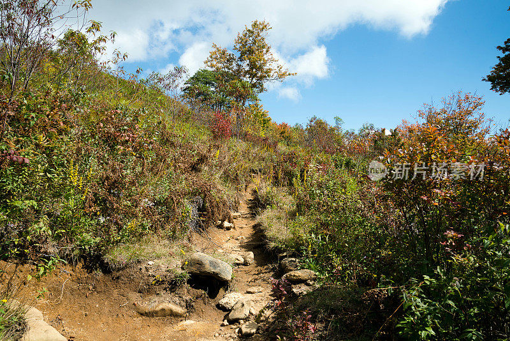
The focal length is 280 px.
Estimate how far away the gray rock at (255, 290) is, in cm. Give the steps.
Edges: (245, 291), (263, 289)
Actual size ≈ 27.9 cm
Size in pixels = √((263 − 245)² + (291 − 289)²) = 18 px
Depth = focal length × actual size ÷ size in pixels = 280 × 27.9 ÷ 18 = 434.0 cm
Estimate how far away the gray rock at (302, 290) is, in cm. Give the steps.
Edges: (291, 290), (311, 287)
Actual size ≈ 28.9 cm
Size in pixels = √((311 − 291)² + (290 − 287)²) = 20 px
Depth = focal length × actual size ÷ size in pixels = 280 × 28.9 ÷ 20 = 404.6 cm
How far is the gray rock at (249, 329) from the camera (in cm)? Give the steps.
Edges: (240, 328), (257, 328)
Actual size ≈ 20.9 cm
Size in pixels = 257 − 240 = 17 px
Depth = focal length × actual size ÷ size in pixels = 280 × 20.9 ÷ 17 = 344.2 cm
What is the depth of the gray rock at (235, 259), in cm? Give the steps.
Edges: (228, 255), (244, 261)
Actual size ≈ 32.1 cm
Size in pixels = √((244 − 228)² + (261 − 255)²) = 17 px
Depth = focal length × actual size ÷ size in pixels = 280 × 32.1 ÷ 17 = 528.7 cm
